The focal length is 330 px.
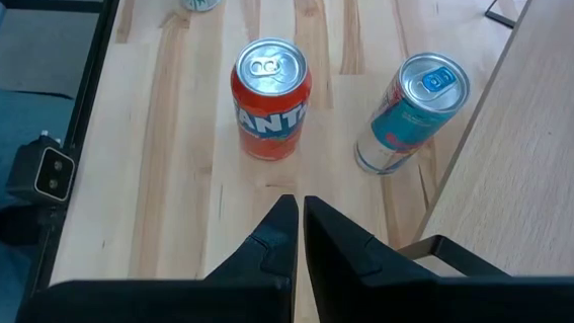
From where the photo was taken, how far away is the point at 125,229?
1.040ft

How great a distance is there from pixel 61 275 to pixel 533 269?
36.6cm

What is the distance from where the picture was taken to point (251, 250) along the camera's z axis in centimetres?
6.9

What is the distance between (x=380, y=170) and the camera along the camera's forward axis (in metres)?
0.343

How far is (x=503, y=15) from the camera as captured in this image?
1.482ft

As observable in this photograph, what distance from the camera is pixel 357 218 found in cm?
33.6

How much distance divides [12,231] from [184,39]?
0.297 metres

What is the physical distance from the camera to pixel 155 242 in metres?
0.314

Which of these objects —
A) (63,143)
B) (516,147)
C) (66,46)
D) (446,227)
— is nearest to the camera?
(446,227)

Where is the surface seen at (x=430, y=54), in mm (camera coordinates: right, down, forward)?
(108, -81, 249)

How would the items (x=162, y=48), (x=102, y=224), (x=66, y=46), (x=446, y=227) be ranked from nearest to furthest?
(x=446, y=227), (x=102, y=224), (x=162, y=48), (x=66, y=46)

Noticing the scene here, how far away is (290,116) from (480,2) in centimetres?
37.6

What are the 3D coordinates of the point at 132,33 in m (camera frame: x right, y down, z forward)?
(-0.196, -0.161, 0.404)

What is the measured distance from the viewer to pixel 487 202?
0.196 metres

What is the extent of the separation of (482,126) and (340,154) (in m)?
0.162

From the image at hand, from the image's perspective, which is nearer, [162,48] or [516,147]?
[516,147]

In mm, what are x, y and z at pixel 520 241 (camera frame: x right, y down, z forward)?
(131, 45, 189)

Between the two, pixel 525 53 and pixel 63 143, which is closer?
pixel 525 53

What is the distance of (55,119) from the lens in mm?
365

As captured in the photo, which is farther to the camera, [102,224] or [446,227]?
[102,224]

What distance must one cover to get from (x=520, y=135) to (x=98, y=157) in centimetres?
37.3

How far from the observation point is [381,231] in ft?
1.091

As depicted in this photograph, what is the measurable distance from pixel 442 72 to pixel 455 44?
229mm
